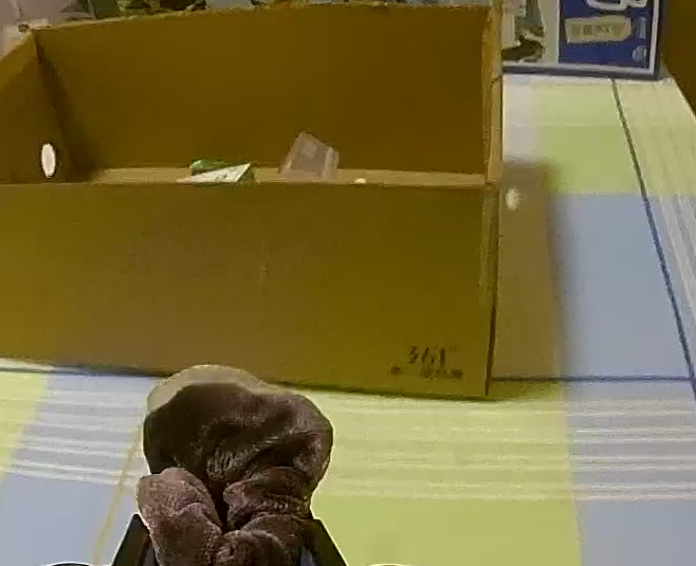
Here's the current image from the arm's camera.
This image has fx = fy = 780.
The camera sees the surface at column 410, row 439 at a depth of 38.9 centimetres.
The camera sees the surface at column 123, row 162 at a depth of 59.8 centimetres.
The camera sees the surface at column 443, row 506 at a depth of 35.6 centimetres.
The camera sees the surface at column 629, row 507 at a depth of 34.6 centimetres.
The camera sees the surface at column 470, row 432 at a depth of 38.8 centimetres.
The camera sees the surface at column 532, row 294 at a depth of 46.2 centimetres.
